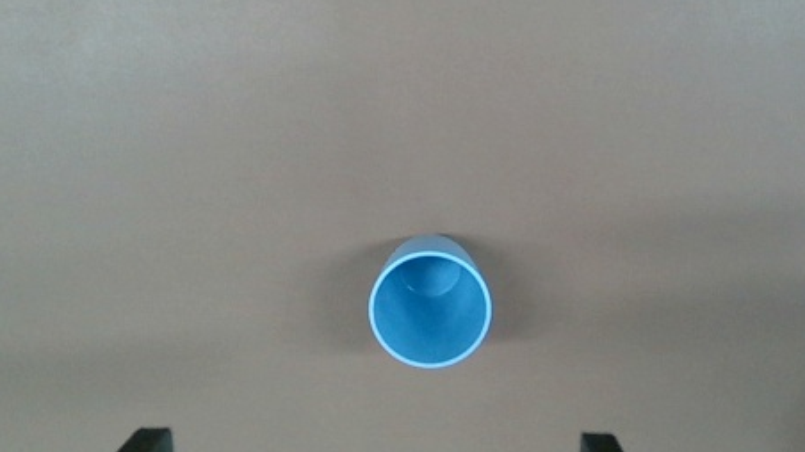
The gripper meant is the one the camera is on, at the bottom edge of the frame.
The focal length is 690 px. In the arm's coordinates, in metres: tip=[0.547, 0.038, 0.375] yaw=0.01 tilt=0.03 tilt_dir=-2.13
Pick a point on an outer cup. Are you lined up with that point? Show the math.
Outer cup: at (430, 301)
Going straight down, the gripper lands at: (417, 208)
Gap right in the image ~ 0.009 m
Gap up in the image ~ -0.073 m
Image right, in the arm's axes = (cos(yaw), sin(yaw)) = (cos(0.01), sin(0.01)) = (1.000, 0.010)
Image up, in the arm's axes = (-sin(yaw), cos(yaw)) = (-0.010, 1.000)
Move = gap right * image right + gap up * image up = 0.009 * (1.000, 0.010) + (-0.073) * (-0.010, 1.000) = (0.010, -0.073) m
New position = tip + move = (0.547, 0.038) + (0.010, -0.073) = (0.557, -0.035) m
Distance to move = sqrt(0.010**2 + (-0.073)**2) = 0.074 m
Lined up (within 0.02 m)? 0.074 >= 0.02, so no
